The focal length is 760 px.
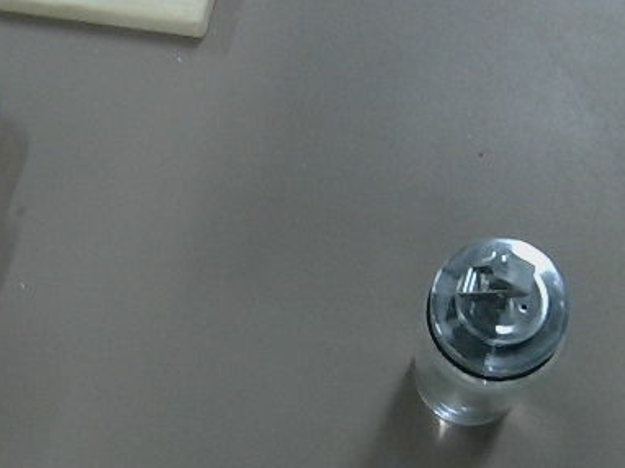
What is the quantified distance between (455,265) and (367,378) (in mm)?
167

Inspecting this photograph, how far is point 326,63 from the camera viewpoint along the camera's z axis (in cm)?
49.9

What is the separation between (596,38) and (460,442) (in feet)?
0.871

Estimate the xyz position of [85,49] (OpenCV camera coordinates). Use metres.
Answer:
(-0.156, -0.127, 0.522)

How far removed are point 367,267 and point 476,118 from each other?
4.61 inches

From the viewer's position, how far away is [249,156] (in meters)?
0.487

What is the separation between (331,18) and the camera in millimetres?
509

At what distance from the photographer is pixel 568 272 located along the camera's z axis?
0.443m

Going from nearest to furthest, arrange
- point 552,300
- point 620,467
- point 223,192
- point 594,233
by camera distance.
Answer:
1. point 552,300
2. point 620,467
3. point 594,233
4. point 223,192

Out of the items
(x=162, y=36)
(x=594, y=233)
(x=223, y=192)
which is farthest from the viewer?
(x=162, y=36)

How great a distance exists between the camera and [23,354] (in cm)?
46.5

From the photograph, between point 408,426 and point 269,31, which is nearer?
point 408,426

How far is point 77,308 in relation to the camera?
470 mm

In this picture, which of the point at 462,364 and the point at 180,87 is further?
the point at 180,87

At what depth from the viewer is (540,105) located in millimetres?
474

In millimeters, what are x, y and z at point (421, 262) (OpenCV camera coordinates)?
(65, 17, 454)

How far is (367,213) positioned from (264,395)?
0.127m

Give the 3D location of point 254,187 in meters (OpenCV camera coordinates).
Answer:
(-0.037, -0.030, 0.480)

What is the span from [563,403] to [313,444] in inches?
5.61

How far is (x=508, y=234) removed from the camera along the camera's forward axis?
1.487ft

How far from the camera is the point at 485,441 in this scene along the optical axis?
0.422 meters

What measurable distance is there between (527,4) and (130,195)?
0.935ft
